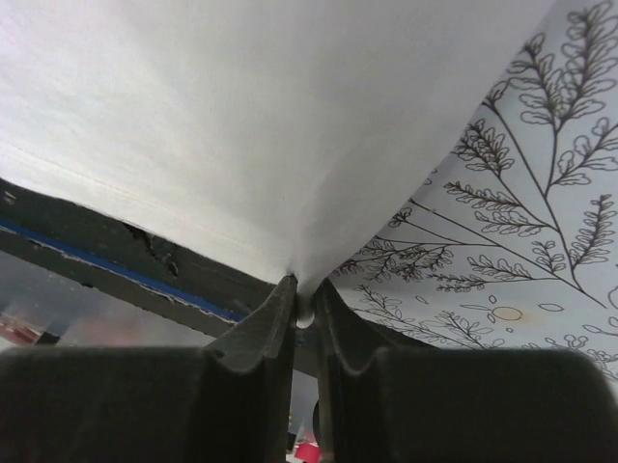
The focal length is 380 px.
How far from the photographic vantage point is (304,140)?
3.59 inches

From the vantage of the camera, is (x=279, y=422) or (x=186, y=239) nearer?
(x=279, y=422)

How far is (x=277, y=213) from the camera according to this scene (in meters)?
0.12

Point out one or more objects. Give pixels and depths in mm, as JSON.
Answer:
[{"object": "dark table rail", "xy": [116, 261], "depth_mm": 218}, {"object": "tablecloth", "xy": [541, 241], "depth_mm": 95}]

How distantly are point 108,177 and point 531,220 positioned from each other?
136mm

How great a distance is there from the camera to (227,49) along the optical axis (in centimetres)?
7.8

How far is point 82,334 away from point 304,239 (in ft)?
1.55

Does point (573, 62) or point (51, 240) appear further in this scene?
point (51, 240)

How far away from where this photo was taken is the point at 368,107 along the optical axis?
0.255 feet

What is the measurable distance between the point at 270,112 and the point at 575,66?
0.06 m

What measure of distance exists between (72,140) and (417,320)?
0.14 metres

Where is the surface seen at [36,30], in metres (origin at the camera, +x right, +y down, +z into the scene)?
(-0.067, -0.050, 0.092)

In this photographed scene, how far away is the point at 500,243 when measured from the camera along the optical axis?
0.10m

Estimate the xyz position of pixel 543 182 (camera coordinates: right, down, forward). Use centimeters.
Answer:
(5.1, -1.1, 8.1)

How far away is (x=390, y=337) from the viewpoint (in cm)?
17.1

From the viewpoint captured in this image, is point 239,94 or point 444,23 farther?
point 239,94

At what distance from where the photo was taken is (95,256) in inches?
8.79

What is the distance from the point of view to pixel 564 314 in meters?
0.12
